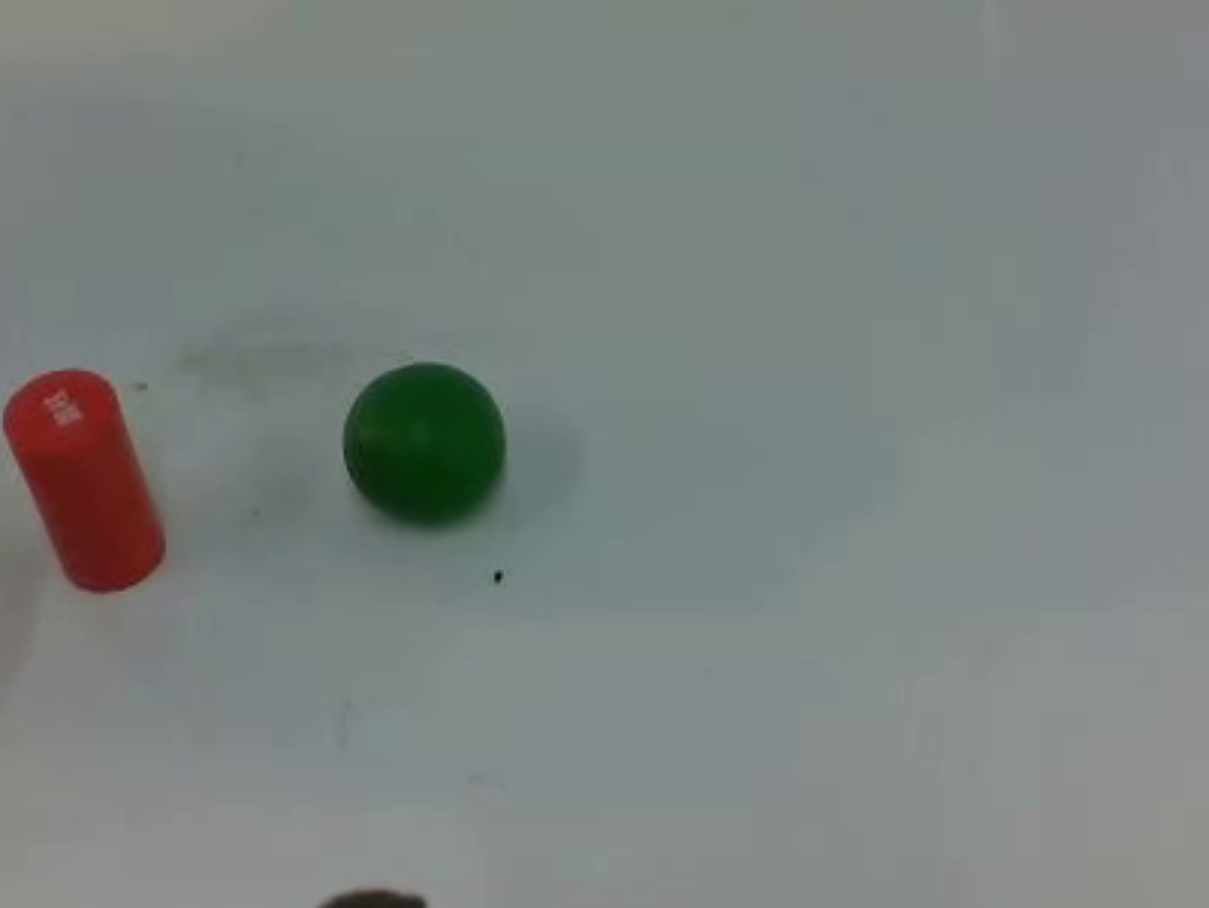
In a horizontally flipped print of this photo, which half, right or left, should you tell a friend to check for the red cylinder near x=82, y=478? right
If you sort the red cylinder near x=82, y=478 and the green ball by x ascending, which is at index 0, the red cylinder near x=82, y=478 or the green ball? the red cylinder
